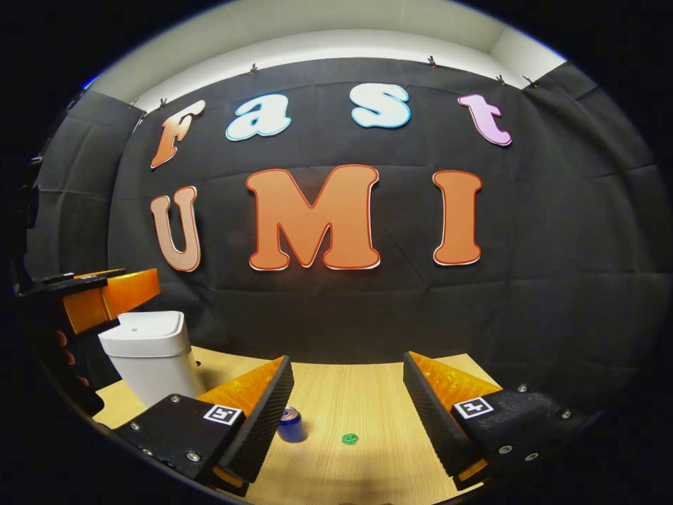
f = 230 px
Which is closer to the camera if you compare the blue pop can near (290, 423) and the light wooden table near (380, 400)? The blue pop can is closer.
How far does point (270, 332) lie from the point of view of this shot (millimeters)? Maybe 644 millimeters.
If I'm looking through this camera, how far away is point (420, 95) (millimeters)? Maybe 499 millimeters.
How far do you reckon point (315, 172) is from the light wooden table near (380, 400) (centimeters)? Roughly 69.7 centimeters in a straight line.
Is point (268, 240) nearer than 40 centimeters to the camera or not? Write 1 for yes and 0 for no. 0
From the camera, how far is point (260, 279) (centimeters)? Roughly 61.3 centimeters.
